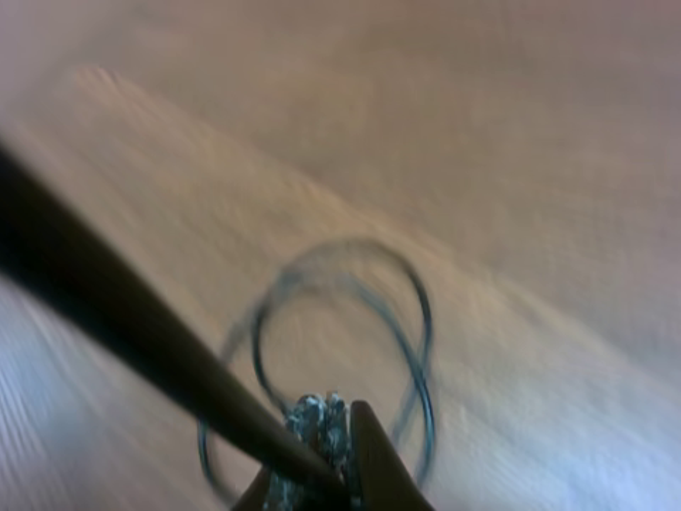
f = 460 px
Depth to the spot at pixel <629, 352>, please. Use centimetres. around 24.7 centimetres
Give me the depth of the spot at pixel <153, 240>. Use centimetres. around 41.1 centimetres
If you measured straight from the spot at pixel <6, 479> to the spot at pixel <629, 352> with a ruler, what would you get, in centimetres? around 41.9 centimetres
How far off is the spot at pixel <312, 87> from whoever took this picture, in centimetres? around 45.6 centimetres
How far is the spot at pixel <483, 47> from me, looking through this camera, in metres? around 0.410 metres
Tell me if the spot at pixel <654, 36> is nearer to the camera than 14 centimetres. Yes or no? no
